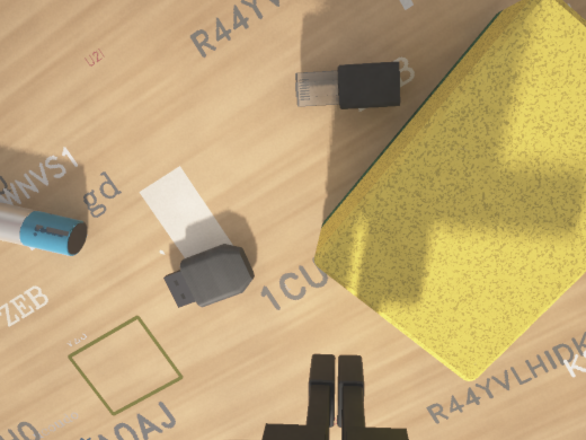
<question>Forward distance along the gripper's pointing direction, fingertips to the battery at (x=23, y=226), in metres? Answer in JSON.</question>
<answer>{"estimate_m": 0.007}</answer>
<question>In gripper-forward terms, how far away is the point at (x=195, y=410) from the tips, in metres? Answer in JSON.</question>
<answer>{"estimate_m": 0.024}</answer>
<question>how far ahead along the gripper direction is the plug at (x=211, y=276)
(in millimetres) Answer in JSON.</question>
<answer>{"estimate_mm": 12}</answer>
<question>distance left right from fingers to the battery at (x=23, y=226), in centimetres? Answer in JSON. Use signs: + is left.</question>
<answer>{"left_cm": 12.0}</answer>
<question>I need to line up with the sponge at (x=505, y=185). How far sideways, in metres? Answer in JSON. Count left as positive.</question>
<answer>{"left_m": -0.049}</answer>
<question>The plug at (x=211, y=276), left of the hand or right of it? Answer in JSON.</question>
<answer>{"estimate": "left"}</answer>
